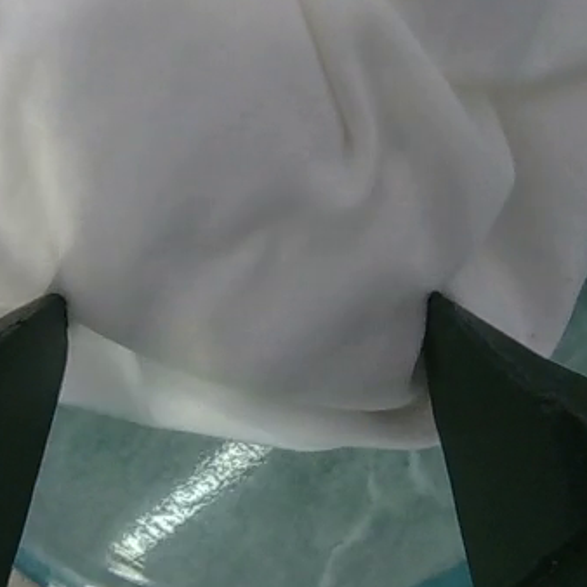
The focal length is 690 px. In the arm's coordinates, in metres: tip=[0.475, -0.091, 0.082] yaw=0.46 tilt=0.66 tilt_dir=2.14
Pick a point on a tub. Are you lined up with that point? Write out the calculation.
Tub: pixel (271, 534)
Going straight down, the gripper lands at: (242, 315)
Error right in the picture ~ -0.001 m
Error up in the picture ~ -0.105 m
Picture right, in the arm's axes = (cos(yaw), sin(yaw)) = (cos(0.46), sin(0.46)) = (0.896, 0.444)
Picture up, in the arm's axes = (-sin(yaw), cos(yaw)) = (-0.444, 0.896)
Move = error right * picture right + error up * picture up = -0.001 * (0.896, 0.444) + (-0.105) * (-0.444, 0.896) = (0.046, -0.095) m
New position = tip + move = (0.475, -0.091) + (0.046, -0.095) = (0.521, -0.186) m
Distance to move = sqrt(0.046**2 + (-0.095)**2) = 0.106 m
Lined up (within 0.02 m)? 0.106 >= 0.02, so no
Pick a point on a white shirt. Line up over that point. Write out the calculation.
White shirt: pixel (132, 79)
Going straight down, the gripper lands at: (242, 315)
Error right in the picture ~ -0.019 m
Error up in the picture ~ 0.050 m
Picture right, in the arm's axes = (cos(yaw), sin(yaw)) = (cos(0.46), sin(0.46)) = (0.896, 0.444)
Picture up, in the arm's axes = (-sin(yaw), cos(yaw)) = (-0.444, 0.896)
Move = error right * picture right + error up * picture up = -0.019 * (0.896, 0.444) + 0.050 * (-0.444, 0.896) = (-0.039, 0.036) m
New position = tip + move = (0.475, -0.091) + (-0.039, 0.036) = (0.436, -0.055) m
Distance to move = sqrt((-0.039)**2 + 0.036**2) = 0.053 m
Already lined up (within 0.02 m)? 0.053 >= 0.02, so no
